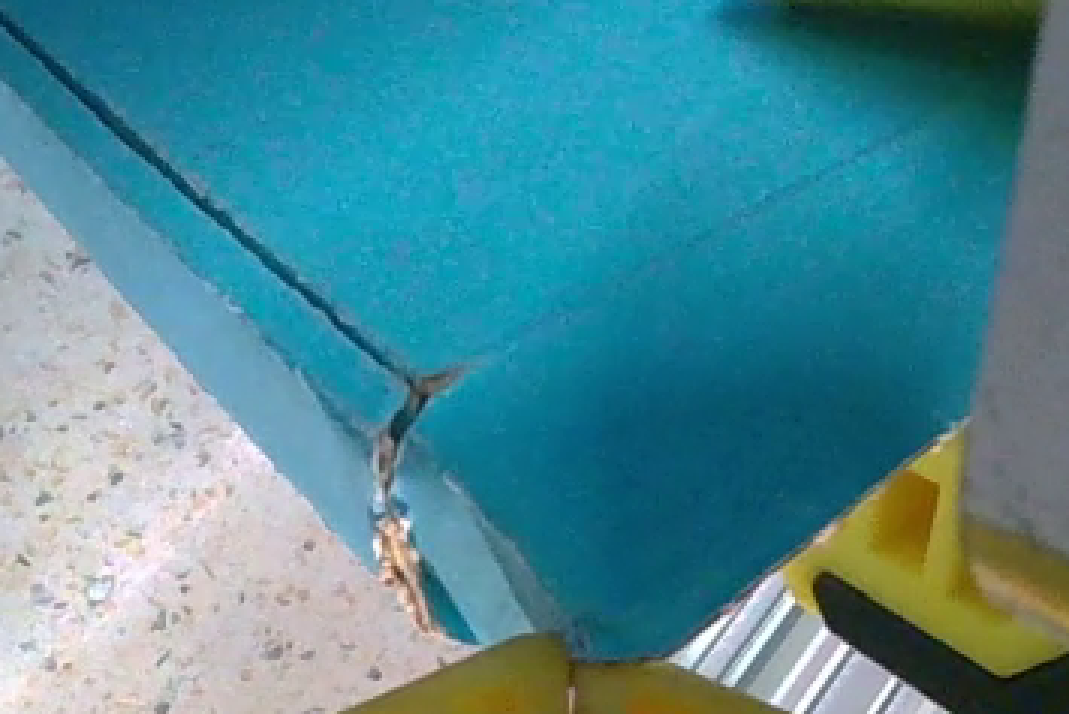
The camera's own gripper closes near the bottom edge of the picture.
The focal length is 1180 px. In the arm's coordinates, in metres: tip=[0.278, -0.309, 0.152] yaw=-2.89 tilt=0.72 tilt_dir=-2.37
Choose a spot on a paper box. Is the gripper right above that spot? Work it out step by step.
Paper box: pixel (495, 158)
Where the gripper would land: (430, 613)
Offset right in the image ≈ 0.015 m
Offset up in the image ≈ 0.043 m
Image right, in the arm's axes = (cos(yaw), sin(yaw)) = (cos(-2.89), sin(-2.89)) = (-0.969, -0.249)
Image up, in the arm's axes = (-sin(yaw), cos(yaw)) = (0.249, -0.969)
Move = offset right × image right + offset up × image up = 0.015 × (-0.969, -0.249) + 0.043 × (0.249, -0.969) = (-0.004, -0.045) m
Goal = tip + move = (0.278, -0.309) + (-0.004, -0.045) = (0.274, -0.354) m
Length of the move = √((-0.004)² + (-0.045)²) = 0.045 m
Lined up (within 0.02 m)? 0.045 ≥ 0.02, so no
